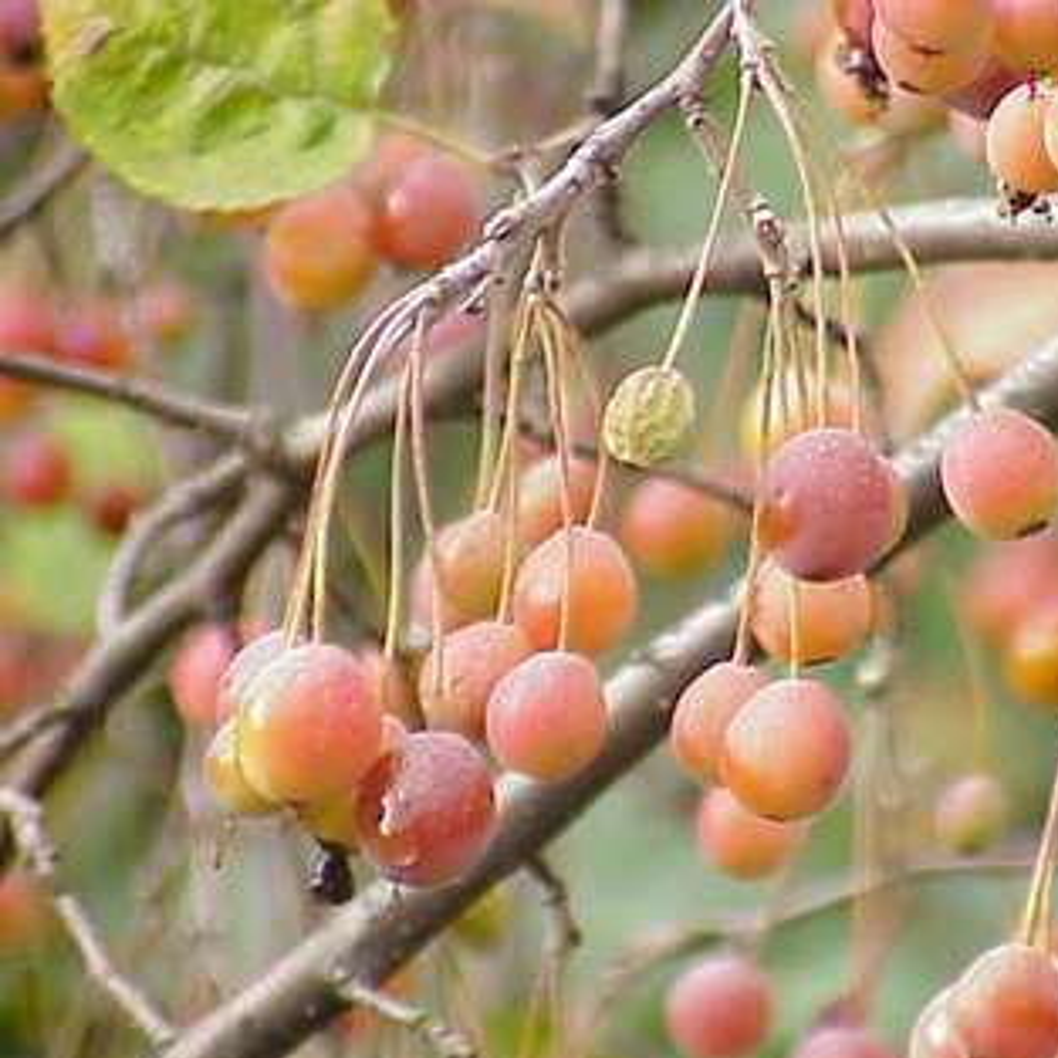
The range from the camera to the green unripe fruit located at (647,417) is 40 centimeters.
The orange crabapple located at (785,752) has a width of 1 centimeter.
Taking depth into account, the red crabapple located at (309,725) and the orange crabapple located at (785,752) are 4 centimeters apart.
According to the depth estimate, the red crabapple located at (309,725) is 39 centimeters from the camera.
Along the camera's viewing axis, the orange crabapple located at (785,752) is 41 centimeters out.
